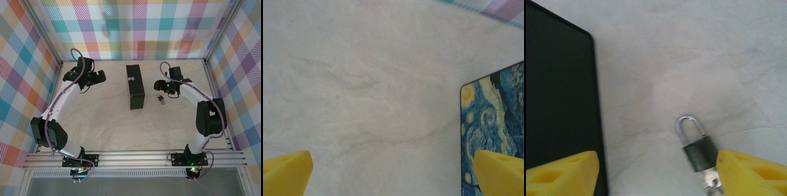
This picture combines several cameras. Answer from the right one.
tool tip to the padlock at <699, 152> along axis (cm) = 5.3
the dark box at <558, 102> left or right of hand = left
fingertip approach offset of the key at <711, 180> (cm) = 4.6
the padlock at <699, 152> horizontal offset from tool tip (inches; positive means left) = -1.7
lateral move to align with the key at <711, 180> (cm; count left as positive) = -5.9
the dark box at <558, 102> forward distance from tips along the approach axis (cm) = 8.9
